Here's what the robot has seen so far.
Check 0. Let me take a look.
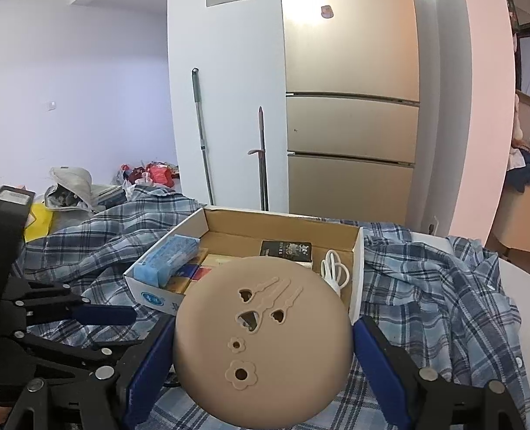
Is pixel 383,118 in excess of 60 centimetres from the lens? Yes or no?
Yes
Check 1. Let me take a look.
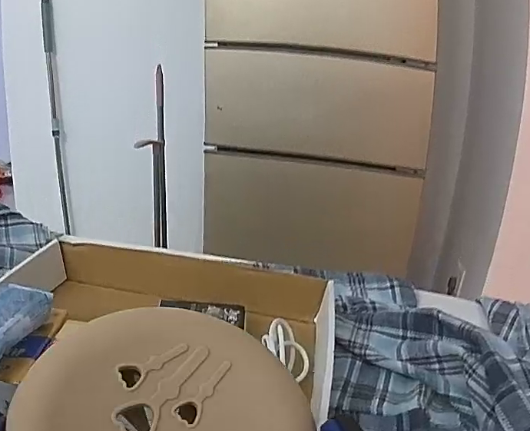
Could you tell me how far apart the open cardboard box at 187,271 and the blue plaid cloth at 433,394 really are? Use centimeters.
21.4 centimetres
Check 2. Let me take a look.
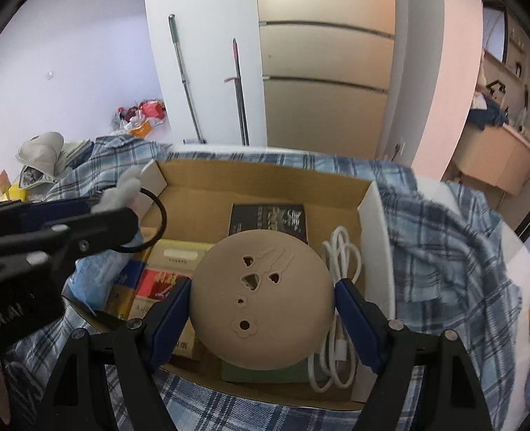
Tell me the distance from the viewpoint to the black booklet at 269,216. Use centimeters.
18.0 centimetres
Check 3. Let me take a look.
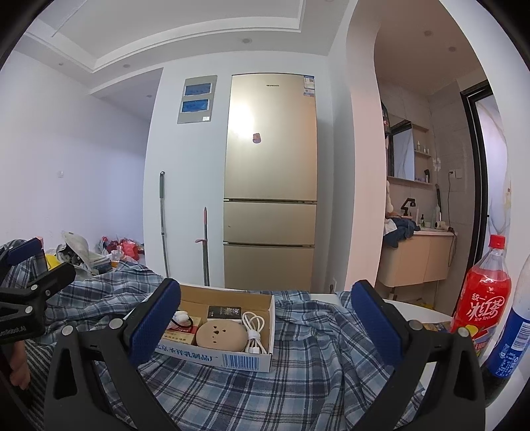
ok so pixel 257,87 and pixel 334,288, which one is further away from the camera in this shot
Pixel 334,288
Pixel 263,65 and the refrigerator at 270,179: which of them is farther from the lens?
Pixel 263,65
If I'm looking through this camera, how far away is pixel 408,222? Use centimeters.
114.0 centimetres
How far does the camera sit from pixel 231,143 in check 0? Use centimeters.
169.0 centimetres
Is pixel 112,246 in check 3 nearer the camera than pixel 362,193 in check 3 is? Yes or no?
No
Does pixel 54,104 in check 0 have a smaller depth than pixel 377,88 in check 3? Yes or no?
No
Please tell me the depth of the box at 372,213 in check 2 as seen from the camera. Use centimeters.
16.9 centimetres
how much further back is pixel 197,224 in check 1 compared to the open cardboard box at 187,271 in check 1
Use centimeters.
134.5 centimetres
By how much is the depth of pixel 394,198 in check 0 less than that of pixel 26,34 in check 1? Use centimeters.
55.0 centimetres
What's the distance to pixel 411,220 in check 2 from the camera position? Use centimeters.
19.2 centimetres
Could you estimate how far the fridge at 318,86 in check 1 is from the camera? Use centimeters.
102.8 centimetres
